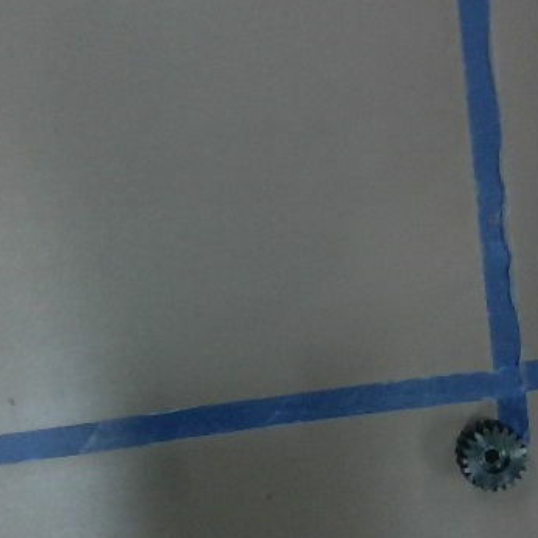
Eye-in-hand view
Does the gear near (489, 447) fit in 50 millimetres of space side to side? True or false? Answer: True.
